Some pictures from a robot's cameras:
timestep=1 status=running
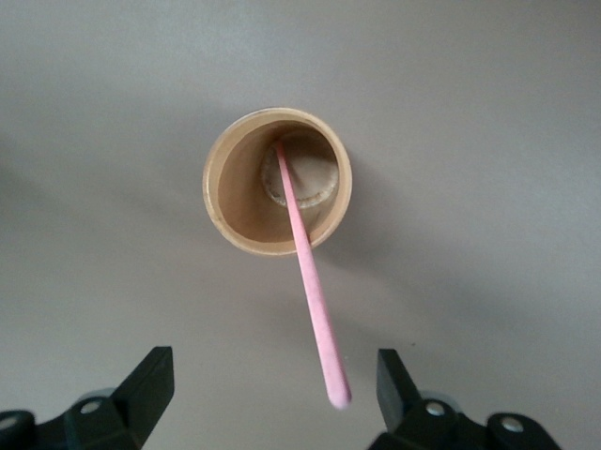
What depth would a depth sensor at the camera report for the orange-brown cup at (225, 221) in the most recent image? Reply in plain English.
The orange-brown cup at (225, 221) in the most recent image sits about 20.6 cm away.
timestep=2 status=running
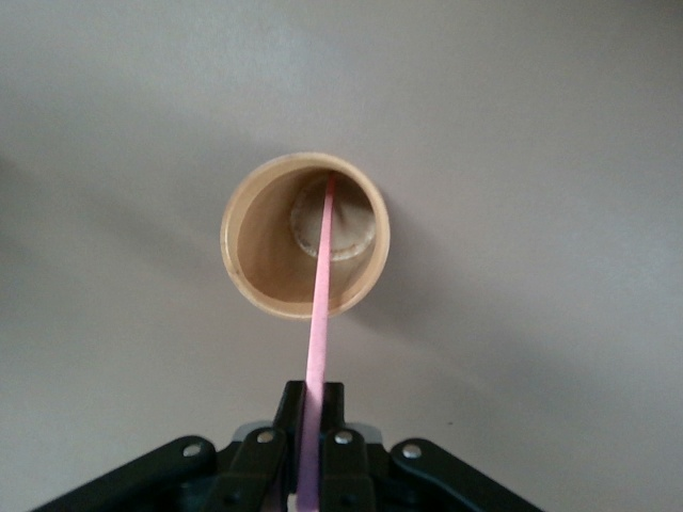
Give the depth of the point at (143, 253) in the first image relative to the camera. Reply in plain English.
I'd say 35.2 cm.
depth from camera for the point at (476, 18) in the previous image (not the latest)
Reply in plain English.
28.0 cm or so.
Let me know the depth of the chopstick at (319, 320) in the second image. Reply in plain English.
It's about 17.3 cm away.
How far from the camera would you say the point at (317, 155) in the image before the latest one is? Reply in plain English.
Its depth is about 30.7 cm.
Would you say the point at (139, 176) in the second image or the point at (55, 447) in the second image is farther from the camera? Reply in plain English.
The farther one is the point at (55, 447) in the second image.
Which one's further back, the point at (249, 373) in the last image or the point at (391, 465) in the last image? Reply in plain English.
The point at (249, 373) in the last image lies farther out.
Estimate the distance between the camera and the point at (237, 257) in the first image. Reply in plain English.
Its depth is about 34.3 cm.
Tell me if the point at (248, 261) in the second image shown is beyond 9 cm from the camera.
yes
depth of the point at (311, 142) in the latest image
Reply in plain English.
About 31.4 cm from the camera.
